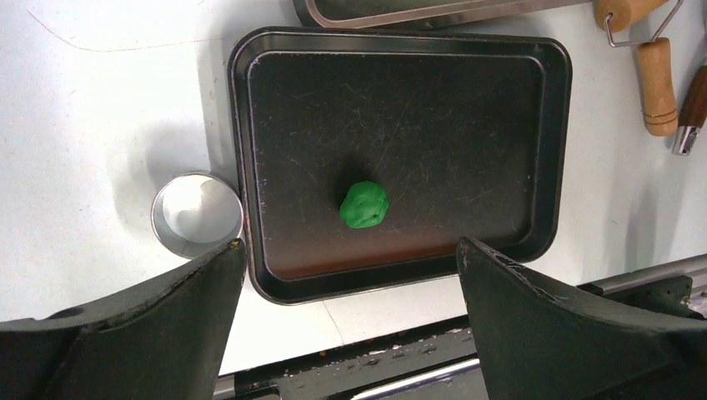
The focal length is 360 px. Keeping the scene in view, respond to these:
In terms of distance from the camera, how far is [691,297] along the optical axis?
552 mm

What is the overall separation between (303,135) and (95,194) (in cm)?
17.8

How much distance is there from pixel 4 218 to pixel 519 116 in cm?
48.0

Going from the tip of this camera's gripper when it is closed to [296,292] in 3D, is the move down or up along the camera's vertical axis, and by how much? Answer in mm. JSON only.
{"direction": "down", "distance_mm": 71}

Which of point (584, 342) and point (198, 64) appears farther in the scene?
point (198, 64)

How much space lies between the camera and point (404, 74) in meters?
0.344

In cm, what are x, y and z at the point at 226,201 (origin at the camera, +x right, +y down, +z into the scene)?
(-11.5, 0.0, 31.8)

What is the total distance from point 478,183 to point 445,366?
22.7 cm

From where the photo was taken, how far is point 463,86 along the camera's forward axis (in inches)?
14.37

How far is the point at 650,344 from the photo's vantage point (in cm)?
5.2

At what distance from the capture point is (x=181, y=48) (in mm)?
286

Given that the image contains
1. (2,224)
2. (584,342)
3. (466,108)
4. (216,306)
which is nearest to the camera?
(584,342)

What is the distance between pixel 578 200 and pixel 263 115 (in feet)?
1.277

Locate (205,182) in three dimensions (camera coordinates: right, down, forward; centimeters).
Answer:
(-13.1, -1.6, 31.1)

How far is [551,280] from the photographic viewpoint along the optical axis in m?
0.098

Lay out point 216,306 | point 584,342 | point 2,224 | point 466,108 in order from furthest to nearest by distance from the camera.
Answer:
point 466,108, point 2,224, point 216,306, point 584,342

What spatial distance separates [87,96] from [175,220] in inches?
4.56

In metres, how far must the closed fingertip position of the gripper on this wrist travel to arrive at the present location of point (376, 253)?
0.232

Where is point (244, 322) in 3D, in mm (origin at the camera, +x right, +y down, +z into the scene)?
(-109, 119, 351)

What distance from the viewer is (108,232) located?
299mm

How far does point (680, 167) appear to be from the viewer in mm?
488

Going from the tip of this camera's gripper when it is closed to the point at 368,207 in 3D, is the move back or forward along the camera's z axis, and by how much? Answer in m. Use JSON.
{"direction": "forward", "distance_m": 0.177}

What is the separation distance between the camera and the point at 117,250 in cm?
30.3

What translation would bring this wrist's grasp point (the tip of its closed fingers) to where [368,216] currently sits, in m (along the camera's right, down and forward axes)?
(0.014, -0.004, 0.179)

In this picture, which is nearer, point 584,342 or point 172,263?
point 584,342

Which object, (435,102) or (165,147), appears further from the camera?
(435,102)
